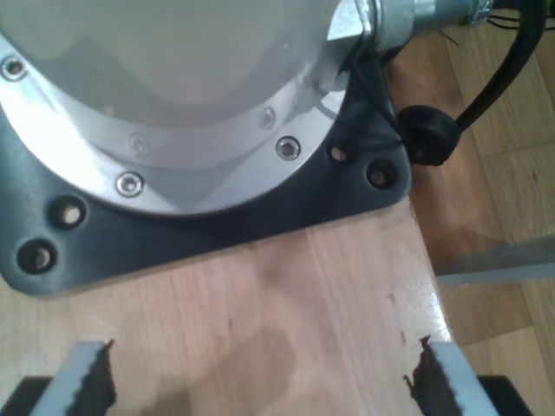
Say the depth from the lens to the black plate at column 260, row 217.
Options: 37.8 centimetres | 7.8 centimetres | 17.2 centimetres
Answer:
17.2 centimetres
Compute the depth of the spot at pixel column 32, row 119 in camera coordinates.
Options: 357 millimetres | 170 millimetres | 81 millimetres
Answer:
170 millimetres
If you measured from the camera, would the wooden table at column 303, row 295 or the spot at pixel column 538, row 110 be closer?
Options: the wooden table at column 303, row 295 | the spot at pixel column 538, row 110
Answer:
the wooden table at column 303, row 295
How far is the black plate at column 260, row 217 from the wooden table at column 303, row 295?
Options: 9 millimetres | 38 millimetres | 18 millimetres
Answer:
38 millimetres
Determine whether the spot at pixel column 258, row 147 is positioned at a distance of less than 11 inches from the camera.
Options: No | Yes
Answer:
Yes
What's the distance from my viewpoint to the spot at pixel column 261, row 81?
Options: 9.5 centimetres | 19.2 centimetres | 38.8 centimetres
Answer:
9.5 centimetres
